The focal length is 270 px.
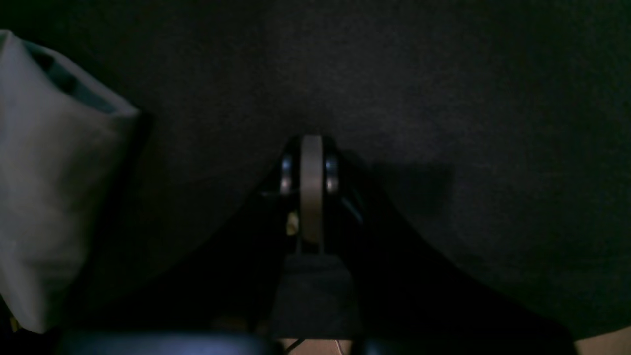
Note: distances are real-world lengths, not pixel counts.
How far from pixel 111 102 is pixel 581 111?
0.252 metres

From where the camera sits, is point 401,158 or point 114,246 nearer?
point 401,158

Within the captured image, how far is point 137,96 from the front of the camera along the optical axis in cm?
16.9

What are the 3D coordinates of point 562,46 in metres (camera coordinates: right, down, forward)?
(0.111, -0.059, 0.120)

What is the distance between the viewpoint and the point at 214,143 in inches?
6.50

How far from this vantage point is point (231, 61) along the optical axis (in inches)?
5.94

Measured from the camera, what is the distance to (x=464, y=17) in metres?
0.124

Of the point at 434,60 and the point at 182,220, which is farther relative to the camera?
the point at 182,220

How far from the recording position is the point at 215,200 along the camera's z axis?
17.5cm

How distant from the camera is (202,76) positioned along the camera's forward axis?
0.157 metres

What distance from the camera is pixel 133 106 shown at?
0.168m

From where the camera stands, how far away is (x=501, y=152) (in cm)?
13.4

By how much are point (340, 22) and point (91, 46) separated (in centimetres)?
16.0

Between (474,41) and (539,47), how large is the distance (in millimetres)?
28

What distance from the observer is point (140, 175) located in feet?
0.605

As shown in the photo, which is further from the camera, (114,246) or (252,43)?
(114,246)

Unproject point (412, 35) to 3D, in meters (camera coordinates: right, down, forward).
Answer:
(0.046, -0.069, 0.130)

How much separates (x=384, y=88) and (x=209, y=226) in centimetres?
13.8

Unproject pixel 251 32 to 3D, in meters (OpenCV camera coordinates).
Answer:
(-0.035, -0.078, 0.145)

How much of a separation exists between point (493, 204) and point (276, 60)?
13.8 centimetres

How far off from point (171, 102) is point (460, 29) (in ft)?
0.534
